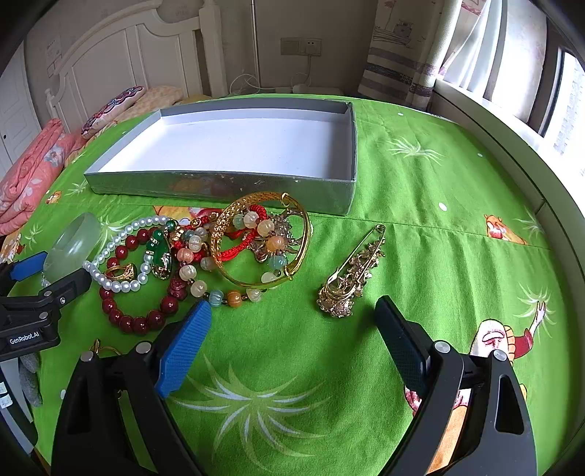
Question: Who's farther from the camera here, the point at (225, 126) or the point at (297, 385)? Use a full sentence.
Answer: Of the point at (225, 126) and the point at (297, 385), the camera is farther from the point at (225, 126).

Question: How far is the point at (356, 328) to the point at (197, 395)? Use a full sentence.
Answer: The distance from the point at (356, 328) to the point at (197, 395) is 3.6 inches.

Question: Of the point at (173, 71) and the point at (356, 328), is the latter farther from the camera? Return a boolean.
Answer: False

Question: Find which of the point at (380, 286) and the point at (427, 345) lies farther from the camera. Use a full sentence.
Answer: Between the point at (380, 286) and the point at (427, 345), the one lying at greater depth is the point at (380, 286).

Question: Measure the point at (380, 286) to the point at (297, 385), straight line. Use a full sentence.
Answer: The point at (380, 286) and the point at (297, 385) are 2.8 inches apart.

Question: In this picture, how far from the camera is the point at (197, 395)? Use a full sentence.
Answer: The point at (197, 395) lies at roughly 3.5 inches from the camera.

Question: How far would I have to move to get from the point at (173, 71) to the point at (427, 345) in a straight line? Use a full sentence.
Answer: Between the point at (173, 71) and the point at (427, 345), the distance is 49.6 inches.

